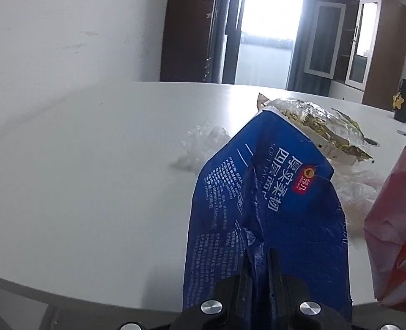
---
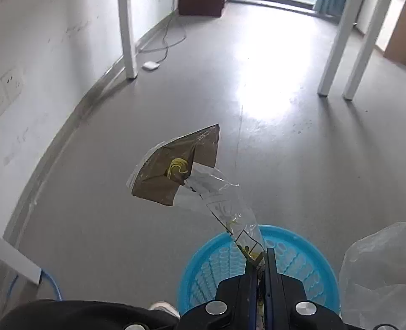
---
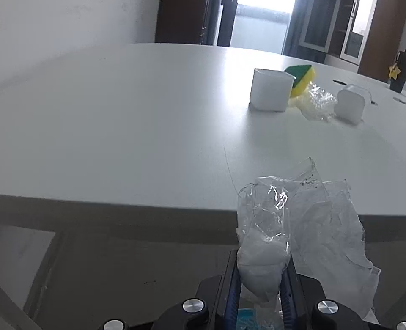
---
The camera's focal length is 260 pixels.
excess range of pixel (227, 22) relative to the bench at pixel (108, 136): 2880 mm
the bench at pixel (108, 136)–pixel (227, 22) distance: 3477 mm
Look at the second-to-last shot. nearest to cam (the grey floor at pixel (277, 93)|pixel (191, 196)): Pixel (191, 196)
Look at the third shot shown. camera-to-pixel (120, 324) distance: 66 mm
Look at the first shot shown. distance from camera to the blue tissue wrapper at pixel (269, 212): 126 mm
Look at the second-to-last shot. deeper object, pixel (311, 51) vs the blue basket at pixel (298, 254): Pixel (311, 51)
